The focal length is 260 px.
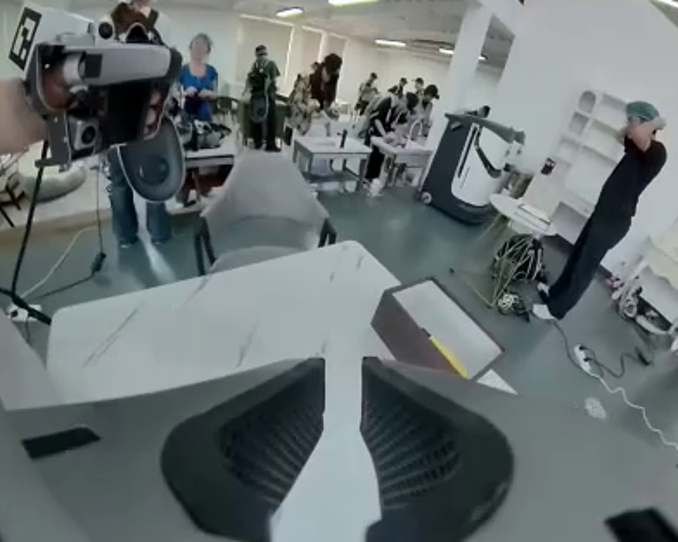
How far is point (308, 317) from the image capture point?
482 mm

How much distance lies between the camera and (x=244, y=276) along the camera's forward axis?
0.523 m

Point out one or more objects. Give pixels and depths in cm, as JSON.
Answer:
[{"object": "yellow screwdriver", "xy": [452, 361], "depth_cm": 34.5}]

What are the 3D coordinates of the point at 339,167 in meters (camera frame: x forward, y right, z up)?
(2.666, 0.007, 1.116)

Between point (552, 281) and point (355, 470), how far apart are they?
8.498 ft

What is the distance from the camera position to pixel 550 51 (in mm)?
1874

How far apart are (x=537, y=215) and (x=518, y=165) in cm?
199.6

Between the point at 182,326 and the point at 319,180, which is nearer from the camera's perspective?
the point at 182,326

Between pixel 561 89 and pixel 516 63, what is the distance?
2.379ft

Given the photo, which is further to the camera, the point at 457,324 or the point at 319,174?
the point at 319,174

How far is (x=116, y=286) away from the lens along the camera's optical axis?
121.8 centimetres

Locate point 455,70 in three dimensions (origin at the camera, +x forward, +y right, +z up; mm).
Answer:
(2277, 1342, 2243)

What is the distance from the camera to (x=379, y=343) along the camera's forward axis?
0.466 metres

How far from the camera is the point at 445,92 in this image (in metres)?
2.493

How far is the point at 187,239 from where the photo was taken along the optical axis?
1.615 metres

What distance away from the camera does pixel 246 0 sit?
10.509ft

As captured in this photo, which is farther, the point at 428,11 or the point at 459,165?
the point at 428,11

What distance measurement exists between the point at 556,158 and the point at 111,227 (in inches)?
172.12
